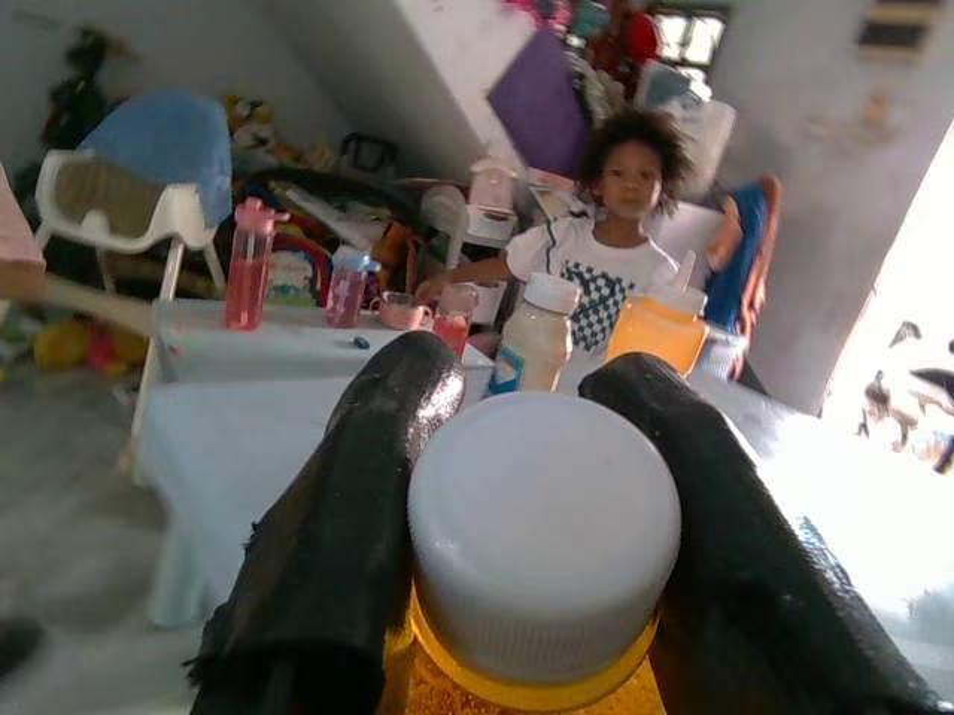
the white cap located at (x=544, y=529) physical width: 2.8 centimetres.
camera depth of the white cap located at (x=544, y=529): 6.0 centimetres.
